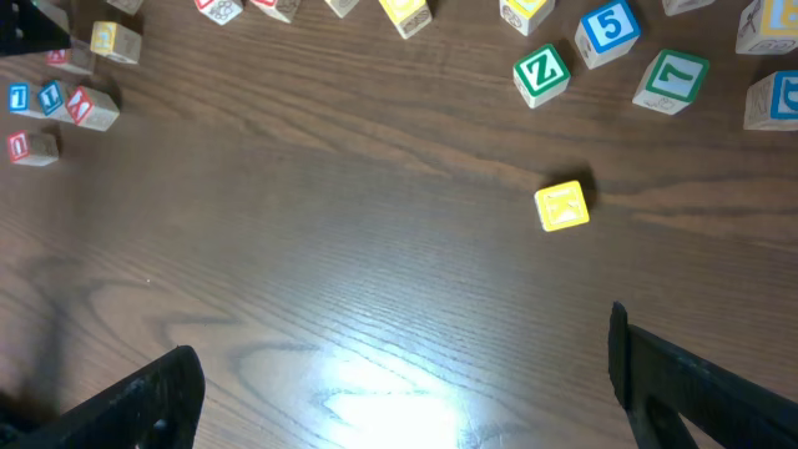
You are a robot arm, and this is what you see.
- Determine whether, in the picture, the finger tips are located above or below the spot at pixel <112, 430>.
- above
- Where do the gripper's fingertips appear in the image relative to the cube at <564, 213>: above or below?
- below
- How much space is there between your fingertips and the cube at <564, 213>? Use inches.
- 9.0 inches
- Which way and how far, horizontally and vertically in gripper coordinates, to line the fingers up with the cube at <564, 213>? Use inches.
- right by 4.7 inches, down by 1.6 inches
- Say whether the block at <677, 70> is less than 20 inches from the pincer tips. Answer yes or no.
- yes
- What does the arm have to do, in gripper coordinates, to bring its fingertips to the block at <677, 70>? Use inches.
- right by 7.3 inches, up by 2.1 inches, forward by 8.4 inches
